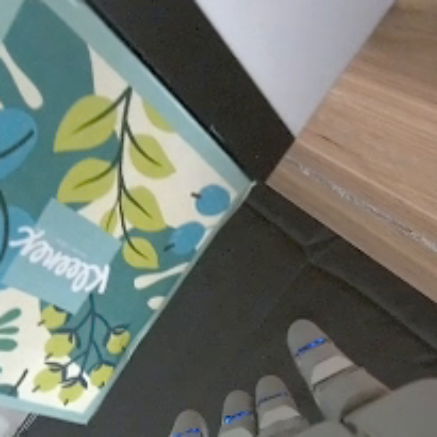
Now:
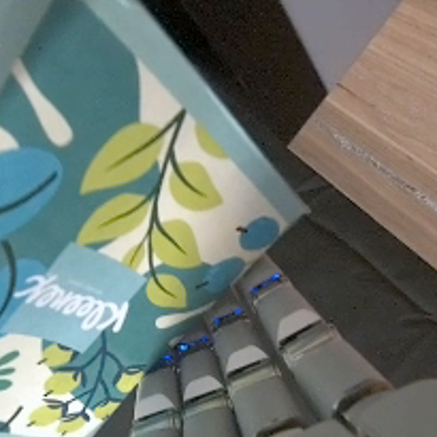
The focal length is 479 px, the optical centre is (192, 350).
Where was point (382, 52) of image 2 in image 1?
[358, 106]
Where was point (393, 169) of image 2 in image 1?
[388, 213]
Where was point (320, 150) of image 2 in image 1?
[322, 201]
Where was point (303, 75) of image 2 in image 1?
[269, 119]
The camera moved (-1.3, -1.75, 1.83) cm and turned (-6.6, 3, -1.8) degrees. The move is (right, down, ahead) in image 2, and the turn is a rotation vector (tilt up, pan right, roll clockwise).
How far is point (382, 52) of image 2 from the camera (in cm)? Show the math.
In image 1: (358, 106)
Lens distortion: small, but non-square pixels can throw off triangulation
Depth ~ 26.8 cm
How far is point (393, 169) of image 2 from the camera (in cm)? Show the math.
In image 1: (388, 213)
Lens distortion: small, but non-square pixels can throw off triangulation
Depth ~ 43.5 cm
